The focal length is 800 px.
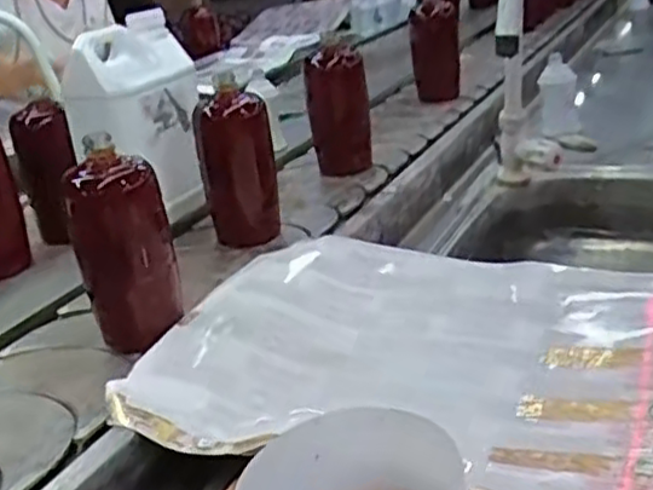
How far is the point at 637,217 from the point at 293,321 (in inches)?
22.41

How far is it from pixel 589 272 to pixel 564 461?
0.881ft

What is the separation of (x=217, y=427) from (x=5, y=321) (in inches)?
12.34

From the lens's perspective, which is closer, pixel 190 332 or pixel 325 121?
pixel 190 332

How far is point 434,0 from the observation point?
1650mm

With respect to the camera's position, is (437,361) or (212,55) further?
(212,55)

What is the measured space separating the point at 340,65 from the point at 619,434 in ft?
2.330

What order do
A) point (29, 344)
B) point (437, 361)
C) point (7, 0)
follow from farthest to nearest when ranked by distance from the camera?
point (7, 0) > point (29, 344) > point (437, 361)

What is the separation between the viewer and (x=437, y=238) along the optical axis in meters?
1.069

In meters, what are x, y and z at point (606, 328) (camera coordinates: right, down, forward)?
(0.230, 0.068, 0.663)

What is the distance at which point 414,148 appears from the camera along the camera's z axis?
1293 mm

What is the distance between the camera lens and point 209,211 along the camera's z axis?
976 millimetres

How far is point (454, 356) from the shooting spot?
26.60 inches

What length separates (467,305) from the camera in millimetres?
751

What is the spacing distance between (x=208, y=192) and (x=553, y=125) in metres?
0.721

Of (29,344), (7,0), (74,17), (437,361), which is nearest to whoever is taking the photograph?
(437,361)

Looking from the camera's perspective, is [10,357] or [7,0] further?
[7,0]

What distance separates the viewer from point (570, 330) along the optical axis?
2.211ft

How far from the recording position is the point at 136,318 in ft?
2.401

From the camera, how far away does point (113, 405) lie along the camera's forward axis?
620 mm

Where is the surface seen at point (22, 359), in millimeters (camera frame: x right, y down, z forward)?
(-278, 105, 733)

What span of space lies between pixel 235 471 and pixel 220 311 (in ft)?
0.642

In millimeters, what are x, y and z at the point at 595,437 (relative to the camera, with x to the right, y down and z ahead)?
(180, 129, 543)
